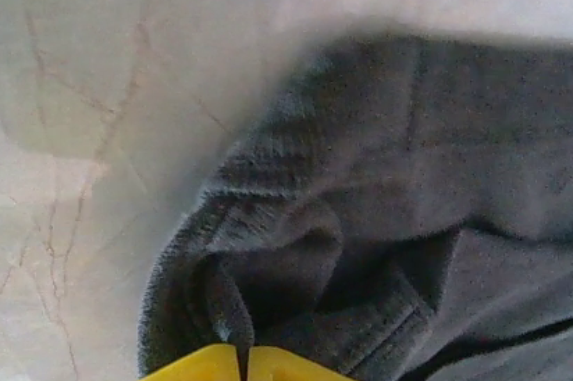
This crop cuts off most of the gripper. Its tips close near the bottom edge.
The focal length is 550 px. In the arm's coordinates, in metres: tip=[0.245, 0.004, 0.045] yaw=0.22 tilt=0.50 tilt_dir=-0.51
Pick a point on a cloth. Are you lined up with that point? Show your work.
Cloth: at (449, 220)
Where the gripper would land: (220, 323)
Offset right in the image ≈ 0.062 m
Offset up in the image ≈ -0.011 m (measured in the arm's xy plane; from this camera angle, the point appears above the landing spot)
Image right, in the arm's axes = (cos(yaw), sin(yaw)) = (cos(0.22), sin(0.22)) = (0.976, 0.218)
Image up, in the arm's axes = (-sin(yaw), cos(yaw)) = (-0.218, 0.976)
Move = offset right · image right + offset up · image up = 0.062 · (0.976, 0.218) + (-0.011) · (-0.218, 0.976) = (0.063, 0.003) m
New position = tip + move = (0.245, 0.004) + (0.063, 0.003) = (0.308, 0.007) m
Distance to move = √(0.063² + 0.003²) = 0.063 m
Lined up (within 0.02 m)? 0.063 ≥ 0.02, so no
